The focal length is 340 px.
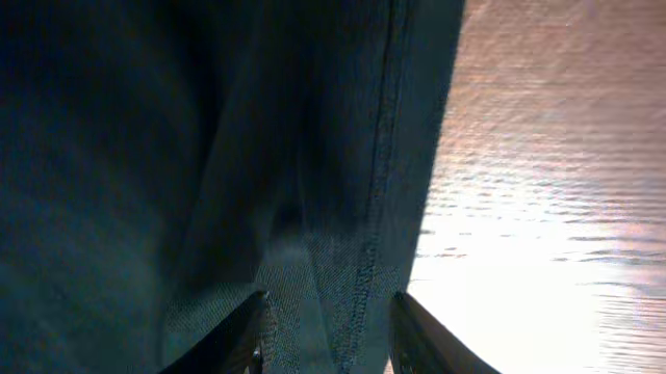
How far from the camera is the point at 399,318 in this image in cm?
8.6

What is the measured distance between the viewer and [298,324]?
135mm

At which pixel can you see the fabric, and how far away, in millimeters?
(157, 156), 116 millimeters

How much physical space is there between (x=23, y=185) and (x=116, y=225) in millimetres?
36

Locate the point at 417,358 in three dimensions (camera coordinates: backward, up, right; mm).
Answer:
(-71, -36, 19)

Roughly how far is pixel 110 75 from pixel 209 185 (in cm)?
4.6

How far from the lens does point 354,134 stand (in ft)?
0.348

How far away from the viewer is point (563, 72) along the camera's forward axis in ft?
0.316

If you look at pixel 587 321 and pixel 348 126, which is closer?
pixel 348 126

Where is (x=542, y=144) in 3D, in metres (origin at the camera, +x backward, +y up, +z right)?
(-0.104, 0.013, 0.066)

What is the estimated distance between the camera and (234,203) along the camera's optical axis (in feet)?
0.389

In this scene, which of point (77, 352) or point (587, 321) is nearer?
point (587, 321)

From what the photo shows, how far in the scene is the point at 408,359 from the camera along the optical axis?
79mm

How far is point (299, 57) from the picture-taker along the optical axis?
0.326 feet

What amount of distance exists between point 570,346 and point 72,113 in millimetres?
201

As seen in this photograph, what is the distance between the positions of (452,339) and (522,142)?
69mm

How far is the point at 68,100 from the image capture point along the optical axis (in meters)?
0.111

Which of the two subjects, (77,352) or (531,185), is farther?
(77,352)
